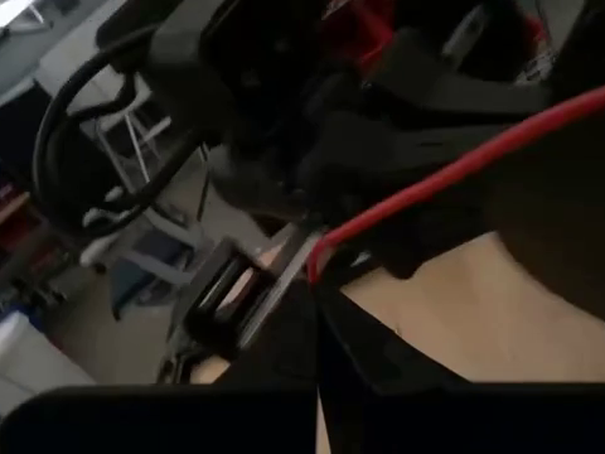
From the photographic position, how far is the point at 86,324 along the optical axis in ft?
9.896

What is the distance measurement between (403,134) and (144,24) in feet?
0.443

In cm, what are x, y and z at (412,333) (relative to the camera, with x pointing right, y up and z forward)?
(11.3, -11.0, 42.4)

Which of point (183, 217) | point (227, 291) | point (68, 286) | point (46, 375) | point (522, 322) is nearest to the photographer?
point (227, 291)

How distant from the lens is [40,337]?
2.080 metres

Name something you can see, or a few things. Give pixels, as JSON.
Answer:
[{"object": "red wire", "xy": [483, 158]}]

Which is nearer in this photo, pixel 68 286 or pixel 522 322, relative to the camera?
pixel 522 322

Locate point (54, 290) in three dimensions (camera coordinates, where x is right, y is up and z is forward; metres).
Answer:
(-2.332, -0.598, 3.698)

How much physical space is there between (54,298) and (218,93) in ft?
13.775

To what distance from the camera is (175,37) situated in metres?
0.134

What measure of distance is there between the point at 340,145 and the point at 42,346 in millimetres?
2455

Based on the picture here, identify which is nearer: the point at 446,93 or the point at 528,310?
the point at 446,93

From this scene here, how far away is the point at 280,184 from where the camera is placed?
0.147m

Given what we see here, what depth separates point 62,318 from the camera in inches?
134.53

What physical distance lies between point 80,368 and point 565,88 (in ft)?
8.764

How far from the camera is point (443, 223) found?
0.133m

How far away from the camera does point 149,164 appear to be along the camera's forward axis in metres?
4.830

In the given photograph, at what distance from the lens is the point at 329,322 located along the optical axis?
8.3 centimetres
